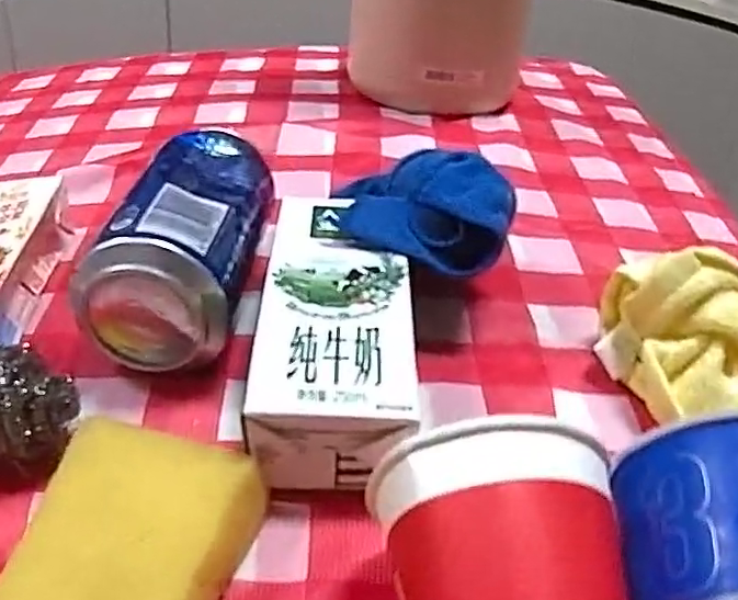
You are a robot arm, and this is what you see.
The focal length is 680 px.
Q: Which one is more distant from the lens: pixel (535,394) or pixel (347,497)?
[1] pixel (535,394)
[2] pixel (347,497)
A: 1
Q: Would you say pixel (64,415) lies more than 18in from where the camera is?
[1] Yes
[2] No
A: 2
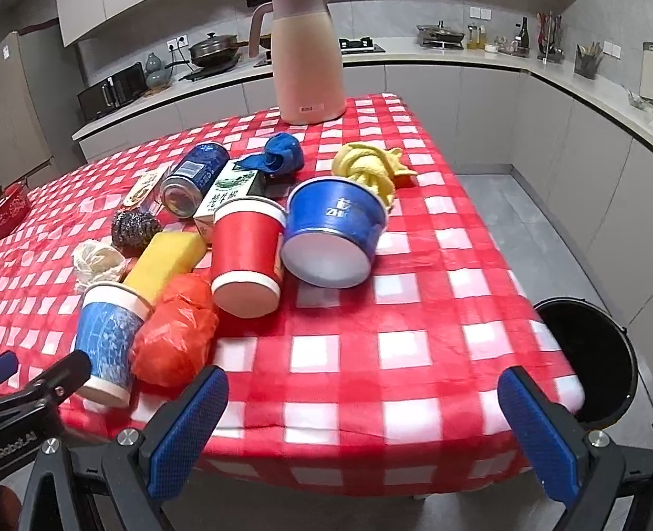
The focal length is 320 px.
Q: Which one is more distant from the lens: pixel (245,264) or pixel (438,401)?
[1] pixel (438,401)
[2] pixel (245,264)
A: 2
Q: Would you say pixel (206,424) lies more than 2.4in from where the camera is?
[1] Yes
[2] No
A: 1
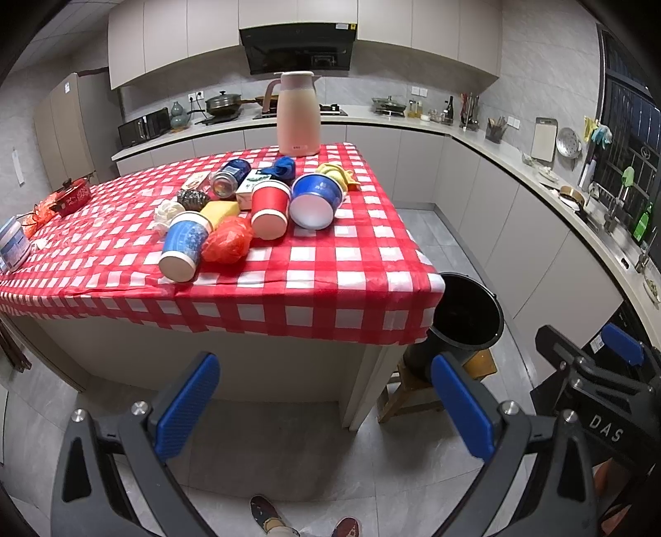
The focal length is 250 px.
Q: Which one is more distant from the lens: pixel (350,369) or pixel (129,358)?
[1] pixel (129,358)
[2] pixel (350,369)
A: 1
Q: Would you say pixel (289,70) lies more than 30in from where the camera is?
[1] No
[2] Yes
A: 2
